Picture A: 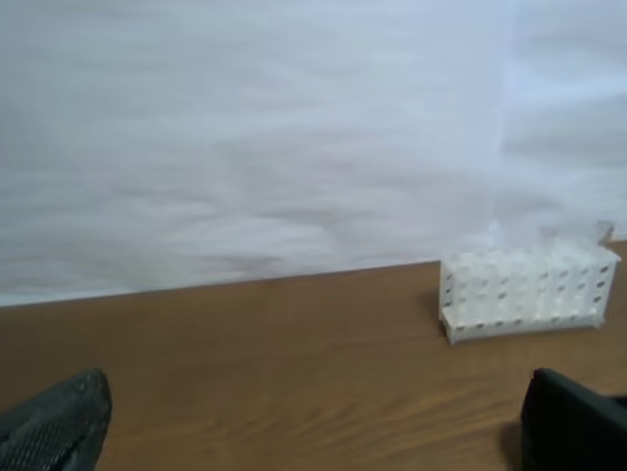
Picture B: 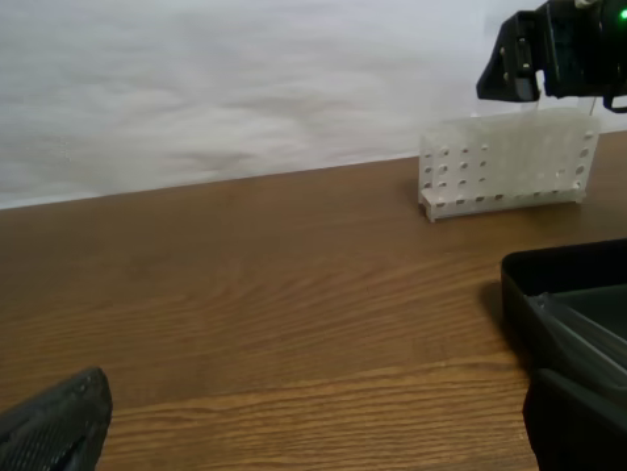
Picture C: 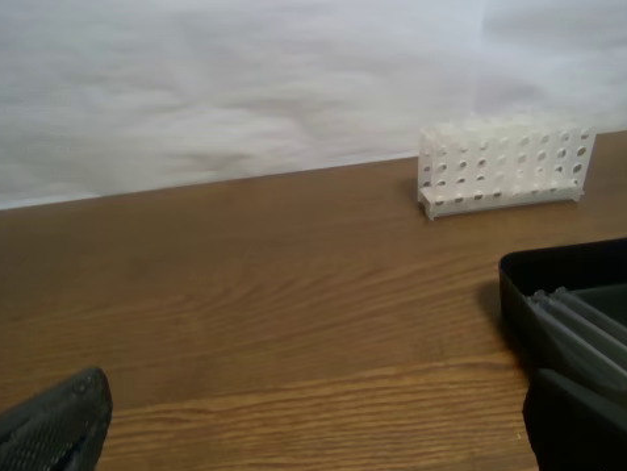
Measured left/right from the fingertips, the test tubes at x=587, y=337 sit nineteen centimetres to the right.
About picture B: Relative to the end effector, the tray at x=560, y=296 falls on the right.
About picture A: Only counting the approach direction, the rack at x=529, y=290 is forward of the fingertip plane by thirty-three centimetres.
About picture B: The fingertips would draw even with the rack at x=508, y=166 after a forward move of thirty-eight centimetres.
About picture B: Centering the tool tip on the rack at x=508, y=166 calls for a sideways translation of twenty centimetres to the right.
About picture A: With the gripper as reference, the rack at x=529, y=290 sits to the right.
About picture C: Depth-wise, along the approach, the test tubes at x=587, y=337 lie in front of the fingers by eighteen centimetres.
